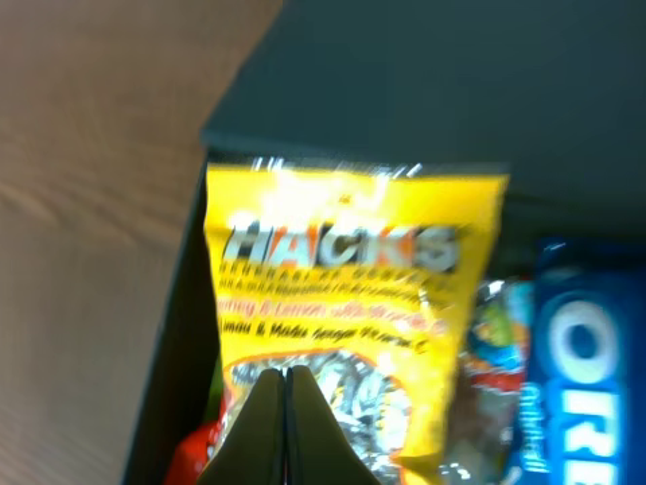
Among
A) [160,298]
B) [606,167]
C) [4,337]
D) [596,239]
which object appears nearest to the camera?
[606,167]

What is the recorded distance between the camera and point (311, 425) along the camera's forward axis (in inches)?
2.65

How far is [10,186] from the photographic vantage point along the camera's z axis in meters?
0.313

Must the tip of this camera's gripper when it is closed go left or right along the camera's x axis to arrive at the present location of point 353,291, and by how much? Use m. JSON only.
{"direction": "right", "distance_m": 0.021}

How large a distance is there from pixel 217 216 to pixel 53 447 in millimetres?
221

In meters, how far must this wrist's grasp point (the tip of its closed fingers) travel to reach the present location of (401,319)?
0.077

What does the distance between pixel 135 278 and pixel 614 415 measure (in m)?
0.254

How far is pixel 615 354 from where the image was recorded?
164mm

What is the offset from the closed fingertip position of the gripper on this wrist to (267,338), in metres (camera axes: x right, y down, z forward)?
(-0.012, 0.003, 0.073)

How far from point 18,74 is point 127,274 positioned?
0.201 meters

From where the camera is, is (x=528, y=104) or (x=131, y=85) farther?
(x=131, y=85)

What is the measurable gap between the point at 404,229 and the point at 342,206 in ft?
0.082

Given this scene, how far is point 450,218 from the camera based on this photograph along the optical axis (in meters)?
0.162

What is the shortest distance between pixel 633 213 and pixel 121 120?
29.3cm

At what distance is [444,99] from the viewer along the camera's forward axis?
0.592ft

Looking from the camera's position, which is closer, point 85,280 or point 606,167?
point 606,167

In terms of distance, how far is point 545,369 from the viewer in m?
0.174

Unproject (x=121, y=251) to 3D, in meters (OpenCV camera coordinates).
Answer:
(-0.136, 0.006, 0.282)

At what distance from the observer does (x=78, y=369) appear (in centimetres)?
27.7

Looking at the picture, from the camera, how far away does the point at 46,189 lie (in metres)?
0.304

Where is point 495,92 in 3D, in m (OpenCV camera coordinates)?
(0.068, -0.059, 0.179)

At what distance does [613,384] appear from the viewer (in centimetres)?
16.2

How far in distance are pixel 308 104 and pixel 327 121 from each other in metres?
0.015

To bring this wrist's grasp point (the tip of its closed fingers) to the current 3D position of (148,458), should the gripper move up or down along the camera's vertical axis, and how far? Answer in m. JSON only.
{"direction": "down", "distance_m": 0.062}

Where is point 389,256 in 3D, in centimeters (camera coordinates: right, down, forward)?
(2.4, 0.5, 16.5)

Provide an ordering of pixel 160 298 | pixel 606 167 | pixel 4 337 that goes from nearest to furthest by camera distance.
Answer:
pixel 606 167 → pixel 160 298 → pixel 4 337

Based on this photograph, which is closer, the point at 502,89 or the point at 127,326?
the point at 502,89
